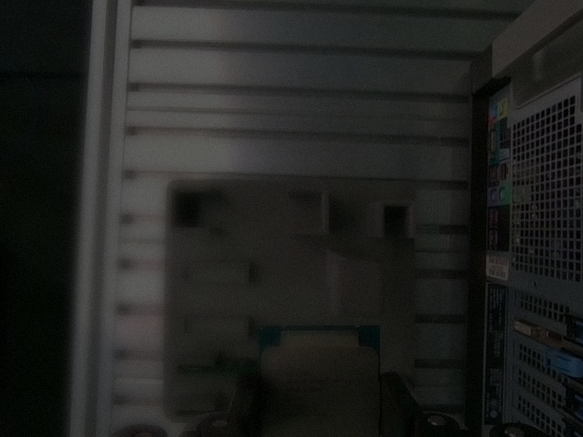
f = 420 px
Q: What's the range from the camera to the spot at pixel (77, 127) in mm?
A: 1227
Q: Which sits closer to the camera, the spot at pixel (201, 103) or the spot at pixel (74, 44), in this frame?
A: spot at pixel (201, 103)
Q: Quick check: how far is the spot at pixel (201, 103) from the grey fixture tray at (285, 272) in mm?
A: 168
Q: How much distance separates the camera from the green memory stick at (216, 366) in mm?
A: 346
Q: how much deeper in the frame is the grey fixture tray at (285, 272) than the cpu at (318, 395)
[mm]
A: 219
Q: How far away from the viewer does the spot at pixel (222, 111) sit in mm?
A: 374
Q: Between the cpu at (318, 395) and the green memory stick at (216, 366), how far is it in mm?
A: 222
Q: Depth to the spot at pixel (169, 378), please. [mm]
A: 363
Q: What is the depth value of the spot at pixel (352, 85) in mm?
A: 371
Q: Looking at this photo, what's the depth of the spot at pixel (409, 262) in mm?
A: 363
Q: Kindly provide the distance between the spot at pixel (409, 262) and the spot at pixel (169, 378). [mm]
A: 231
